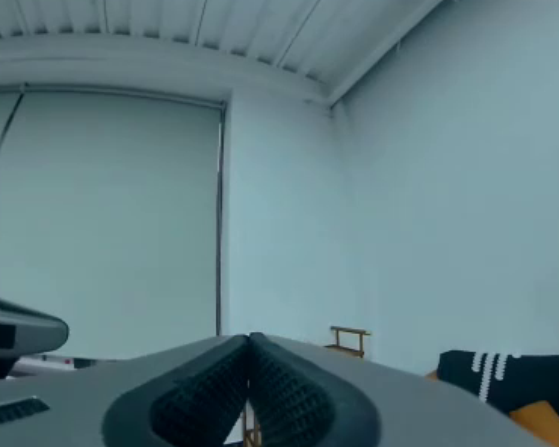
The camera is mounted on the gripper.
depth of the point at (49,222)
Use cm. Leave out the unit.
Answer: 127
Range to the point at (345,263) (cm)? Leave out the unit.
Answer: 217
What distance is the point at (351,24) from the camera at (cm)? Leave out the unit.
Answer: 188
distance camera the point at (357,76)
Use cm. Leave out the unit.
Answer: 232
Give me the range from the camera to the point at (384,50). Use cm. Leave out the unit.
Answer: 197
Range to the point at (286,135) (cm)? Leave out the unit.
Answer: 227
